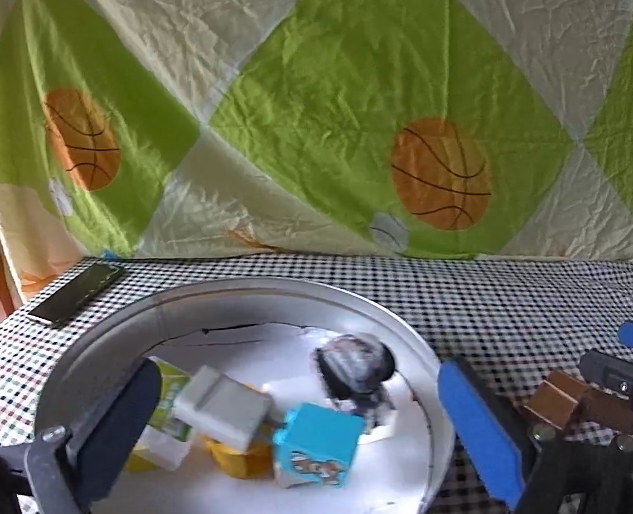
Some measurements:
* **the surface at x=547, y=309 depth:** 36.8 cm
* **the surface at x=120, y=425 camera range:** 7.3 cm
* **lens-to-surface at x=426, y=300 distance:** 39.8 cm
